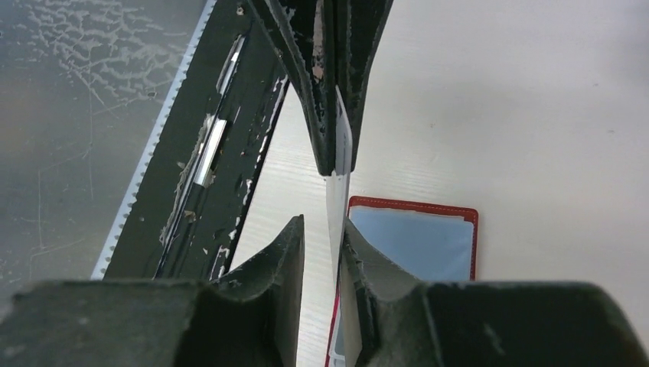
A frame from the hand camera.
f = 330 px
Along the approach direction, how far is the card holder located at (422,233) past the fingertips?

Measured along the approach axis, the fingertips are short of the card holder located at (422,233) by 2 inches.

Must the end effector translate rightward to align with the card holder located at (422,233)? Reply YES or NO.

YES.

